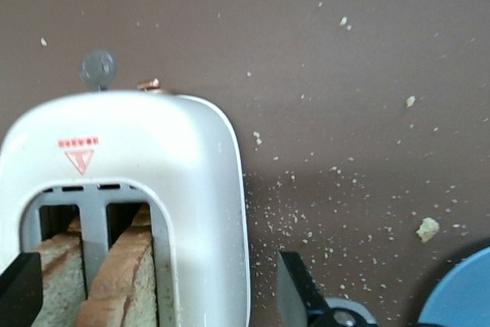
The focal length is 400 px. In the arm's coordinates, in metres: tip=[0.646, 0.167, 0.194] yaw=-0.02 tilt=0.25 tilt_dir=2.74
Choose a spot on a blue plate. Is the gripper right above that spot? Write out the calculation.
Blue plate: pixel (470, 301)
Where the gripper would land: (186, 229)
Gap right in the picture ≈ 0.189 m
Gap up in the picture ≈ -0.092 m
Picture right, in the arm's axes = (cos(yaw), sin(yaw)) = (cos(-0.02), sin(-0.02)) = (1.000, -0.020)
Picture up, in the arm's axes = (-sin(yaw), cos(yaw)) = (0.020, 1.000)
Move = gap right * picture right + gap up * picture up = 0.189 * (1.000, -0.020) + (-0.092) * (0.020, 1.000) = (0.187, -0.096) m
New position = tip + move = (0.646, 0.167) + (0.187, -0.096) = (0.833, 0.071) m
Length of the move = sqrt(0.187^2 + (-0.096)^2) = 0.210 m
Lined up (within 0.02 m)? 0.210 >= 0.02, so no
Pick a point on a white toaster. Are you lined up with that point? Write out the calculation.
White toaster: pixel (90, 155)
Where the gripper would land: (186, 229)
Gap right in the picture ≈ -0.053 m
Gap up in the picture ≈ 0.038 m
Picture right, in the arm's axes = (cos(yaw), sin(yaw)) = (cos(-0.02), sin(-0.02)) = (1.000, -0.020)
Picture up, in the arm's axes = (-sin(yaw), cos(yaw)) = (0.020, 1.000)
Move = gap right * picture right + gap up * picture up = -0.053 * (1.000, -0.020) + 0.038 * (0.020, 1.000) = (-0.052, 0.039) m
New position = tip + move = (0.646, 0.167) + (-0.052, 0.039) = (0.594, 0.206) m
Length of the move = sqrt((-0.052)^2 + 0.039^2) = 0.065 m
Lined up (within 0.02 m)? 0.065 >= 0.02, so no
